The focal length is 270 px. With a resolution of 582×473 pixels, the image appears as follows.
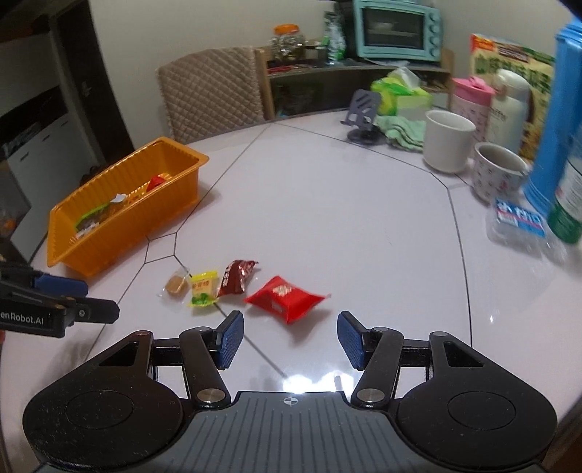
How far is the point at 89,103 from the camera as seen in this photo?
6.745 feet

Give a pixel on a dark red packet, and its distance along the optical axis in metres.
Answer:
(236, 278), 0.269 metres

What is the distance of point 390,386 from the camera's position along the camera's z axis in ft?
0.197

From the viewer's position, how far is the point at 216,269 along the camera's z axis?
0.993 ft

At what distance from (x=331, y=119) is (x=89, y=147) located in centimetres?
307.9

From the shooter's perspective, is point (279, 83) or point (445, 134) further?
point (279, 83)

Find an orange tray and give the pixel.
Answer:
[109, 233]

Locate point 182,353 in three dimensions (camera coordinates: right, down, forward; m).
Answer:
(-0.034, 0.032, 0.076)

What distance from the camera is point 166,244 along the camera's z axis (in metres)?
0.344

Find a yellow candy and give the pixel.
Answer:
[204,289]

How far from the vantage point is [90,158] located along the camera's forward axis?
2.392 metres

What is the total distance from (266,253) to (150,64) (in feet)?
4.366

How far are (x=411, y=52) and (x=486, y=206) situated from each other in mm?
1088

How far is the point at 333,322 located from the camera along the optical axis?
241 millimetres

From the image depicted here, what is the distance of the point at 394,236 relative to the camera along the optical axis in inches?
11.92

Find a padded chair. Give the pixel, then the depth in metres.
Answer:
(215, 91), 0.996 metres

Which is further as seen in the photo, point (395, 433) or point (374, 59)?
point (374, 59)

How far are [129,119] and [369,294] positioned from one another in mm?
1513

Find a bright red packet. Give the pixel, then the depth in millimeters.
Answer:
(286, 298), 224 millimeters

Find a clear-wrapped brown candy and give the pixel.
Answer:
[176, 284]

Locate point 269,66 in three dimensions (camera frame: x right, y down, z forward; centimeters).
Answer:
(-8.8, -78.6, 95.9)

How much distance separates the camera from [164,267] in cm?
31.6
